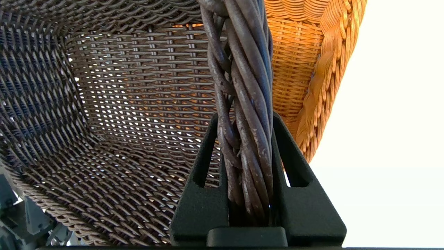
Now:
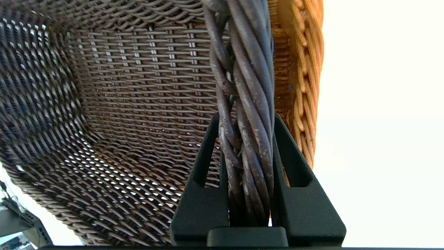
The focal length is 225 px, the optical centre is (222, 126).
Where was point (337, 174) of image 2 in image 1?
[325, 157]
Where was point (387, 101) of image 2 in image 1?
[378, 105]
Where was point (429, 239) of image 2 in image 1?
[380, 220]
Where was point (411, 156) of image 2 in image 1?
[384, 152]
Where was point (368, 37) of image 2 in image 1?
[376, 52]
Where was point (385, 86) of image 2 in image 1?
[379, 93]
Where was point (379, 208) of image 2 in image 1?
[350, 191]
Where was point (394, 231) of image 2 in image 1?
[356, 211]
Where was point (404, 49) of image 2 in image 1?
[399, 67]
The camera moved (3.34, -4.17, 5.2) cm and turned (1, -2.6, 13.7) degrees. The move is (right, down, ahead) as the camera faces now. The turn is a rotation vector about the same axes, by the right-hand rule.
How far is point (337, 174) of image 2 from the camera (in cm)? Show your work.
In image 1: (325, 157)
Lens distortion: small
Corrected for the turn = (325, 157) rotated by (-1, 2.6, -13.7) degrees = (343, 135)
Shift in y = 135 − 174 = -39 px
Pixels from centre = 135 − 126 = 9 px
Depth = (focal length × move down − pixels from centre × move ahead) / shift = (225 × (-4.17) − 9 × 5.2) / (-39) = (-938.25 − 46.8) / (-39) = -985.05 / (-39) = 25.3 cm
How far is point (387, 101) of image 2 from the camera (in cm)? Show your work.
In image 1: (378, 105)
Lens distortion: small
Corrected for the turn = (378, 105) rotated by (-1, 2.6, -13.7) degrees = (384, 70)
Shift in y = 70 − 101 = -31 px
Pixels from centre = 70 − 126 = -56 px
Depth = (focal length × move down − pixels from centre × move ahead) / shift = (225 × (-4.17) − (-56) × 5.2) / (-31) = (-938.25 − (-291.2)) / (-31) = -647.05 / (-31) = 20.9 cm
